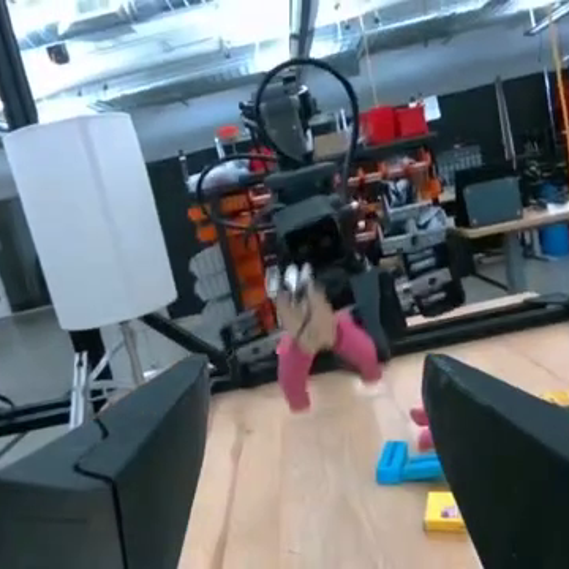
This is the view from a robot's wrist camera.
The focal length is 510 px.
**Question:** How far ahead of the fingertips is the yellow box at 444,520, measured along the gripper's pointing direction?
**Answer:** About 20.0 cm.

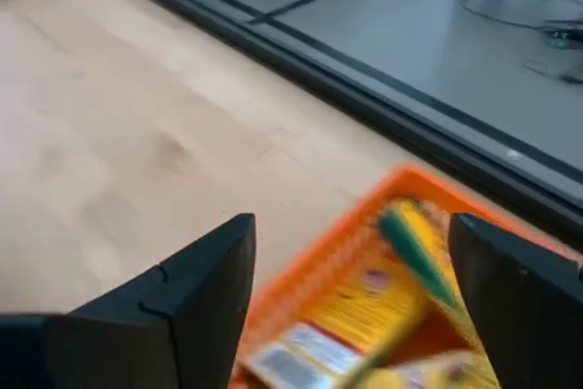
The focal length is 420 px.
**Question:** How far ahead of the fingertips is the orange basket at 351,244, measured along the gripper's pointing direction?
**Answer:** About 7.6 cm.

